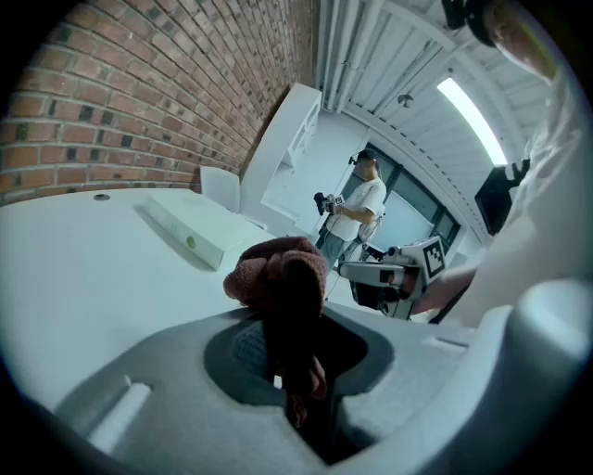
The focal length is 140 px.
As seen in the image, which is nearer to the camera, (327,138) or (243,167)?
(243,167)

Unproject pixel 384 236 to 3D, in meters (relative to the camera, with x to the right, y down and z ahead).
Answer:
(1.960, 0.037, 2.801)

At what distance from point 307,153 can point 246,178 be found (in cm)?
151.7

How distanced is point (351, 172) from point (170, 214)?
2622 mm

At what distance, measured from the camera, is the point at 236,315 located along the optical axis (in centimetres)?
7.9

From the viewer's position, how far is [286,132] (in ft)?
3.395

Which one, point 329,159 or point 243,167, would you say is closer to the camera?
point 243,167

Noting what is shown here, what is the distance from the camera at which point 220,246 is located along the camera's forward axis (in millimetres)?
280

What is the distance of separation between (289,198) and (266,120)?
4.713 feet

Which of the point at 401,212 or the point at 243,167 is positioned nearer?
the point at 243,167

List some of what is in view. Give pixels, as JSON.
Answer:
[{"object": "cloth", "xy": [283, 277]}]

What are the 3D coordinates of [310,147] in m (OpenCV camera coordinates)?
(0.247, -1.507, 2.175)

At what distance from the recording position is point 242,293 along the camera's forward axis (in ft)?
0.312

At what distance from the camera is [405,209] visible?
2643 mm

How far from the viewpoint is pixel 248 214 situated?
1232mm

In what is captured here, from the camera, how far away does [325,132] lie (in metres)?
2.097

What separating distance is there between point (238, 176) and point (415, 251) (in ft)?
4.084

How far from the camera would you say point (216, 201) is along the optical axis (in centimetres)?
84.4
